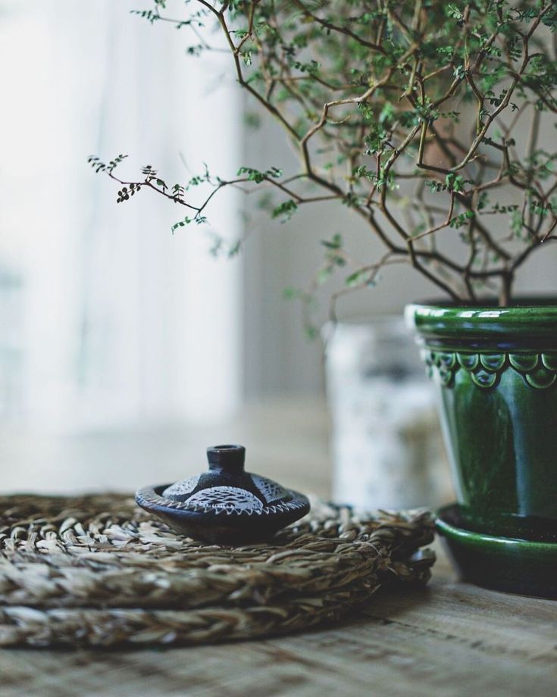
width (the blurred glass jar): 0.088 meters.
which bigger the blurred glass jar or the jar lid at (225, 502): The blurred glass jar.
camera range to the blurred glass jar: 1.071 meters.
